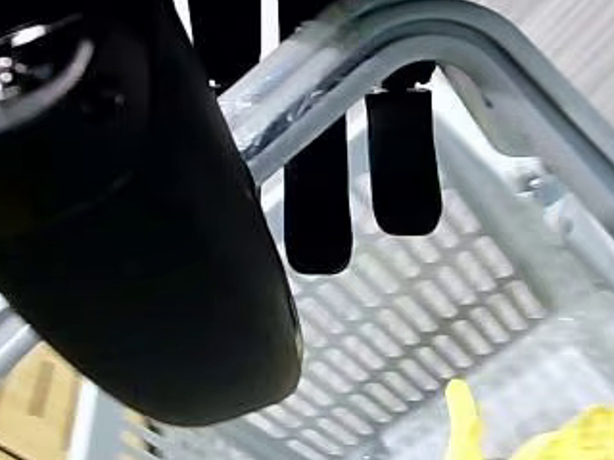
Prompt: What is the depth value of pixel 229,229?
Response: 6.6 centimeters

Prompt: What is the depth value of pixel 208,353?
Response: 7.5 centimeters

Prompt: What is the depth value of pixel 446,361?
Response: 36.3 centimeters

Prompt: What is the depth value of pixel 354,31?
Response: 9.5 centimeters

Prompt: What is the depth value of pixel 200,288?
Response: 6.7 centimeters

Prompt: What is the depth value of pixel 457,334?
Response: 36.1 centimeters

